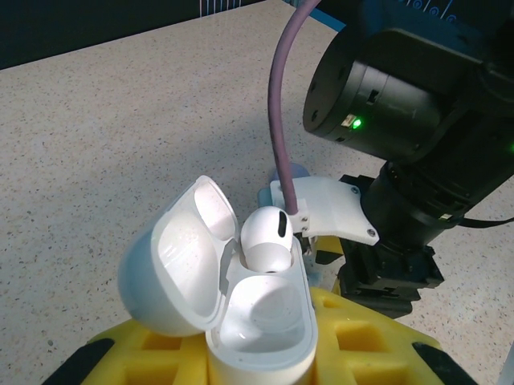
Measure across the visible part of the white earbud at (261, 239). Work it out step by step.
True size ≈ 1.4 cm
Endpoints: (241, 239), (292, 239)
Size in pixels = 292 − 241 = 51 px
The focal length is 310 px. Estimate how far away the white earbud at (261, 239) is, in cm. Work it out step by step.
Depth = focal length × true size ÷ size in pixels = 310 × 1.4 ÷ 51 = 8.5 cm
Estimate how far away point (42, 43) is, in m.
0.48
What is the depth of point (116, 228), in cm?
33.0
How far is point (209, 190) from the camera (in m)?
0.09
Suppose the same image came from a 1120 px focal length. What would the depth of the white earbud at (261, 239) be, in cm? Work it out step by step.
Depth = focal length × true size ÷ size in pixels = 1120 × 1.4 ÷ 51 = 30.7 cm
